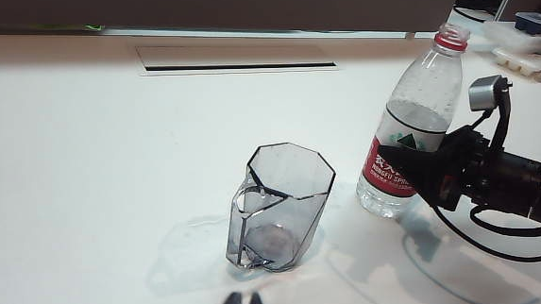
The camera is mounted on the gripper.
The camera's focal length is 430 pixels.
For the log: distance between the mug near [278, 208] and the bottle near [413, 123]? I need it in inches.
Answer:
Just about 6.7 in.
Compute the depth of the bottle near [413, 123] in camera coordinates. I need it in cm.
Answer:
I'd say 43.2 cm.
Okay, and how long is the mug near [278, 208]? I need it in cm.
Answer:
Estimated 12.2 cm.
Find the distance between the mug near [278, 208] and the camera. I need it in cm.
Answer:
Its depth is about 35.3 cm.
